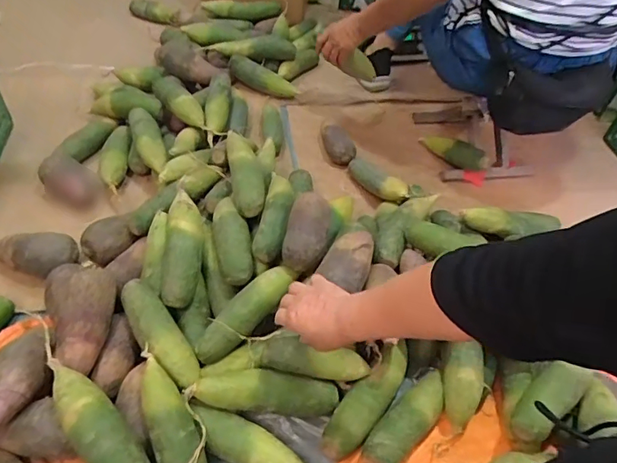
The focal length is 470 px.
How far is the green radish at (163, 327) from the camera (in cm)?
69.5
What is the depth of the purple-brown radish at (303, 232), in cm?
75.2
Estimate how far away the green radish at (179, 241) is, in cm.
75.0
